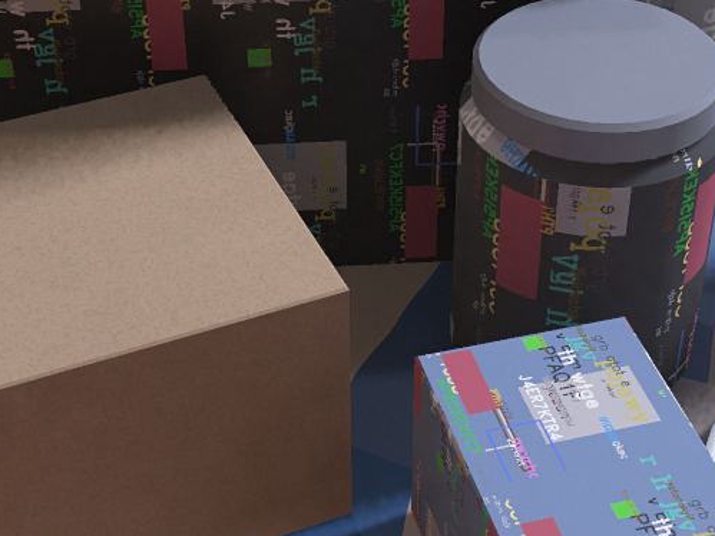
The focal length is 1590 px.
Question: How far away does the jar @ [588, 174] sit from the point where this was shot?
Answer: 0.487m.

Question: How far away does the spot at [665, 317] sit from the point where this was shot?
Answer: 0.529m.

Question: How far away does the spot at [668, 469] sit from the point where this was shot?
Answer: 0.442m.

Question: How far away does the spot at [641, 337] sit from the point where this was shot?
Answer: 0.529m.

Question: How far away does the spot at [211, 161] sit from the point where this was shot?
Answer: 0.509m.

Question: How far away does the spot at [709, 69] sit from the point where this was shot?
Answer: 0.500m.

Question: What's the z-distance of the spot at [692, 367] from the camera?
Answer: 0.575m.

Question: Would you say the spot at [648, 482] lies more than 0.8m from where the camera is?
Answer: No.

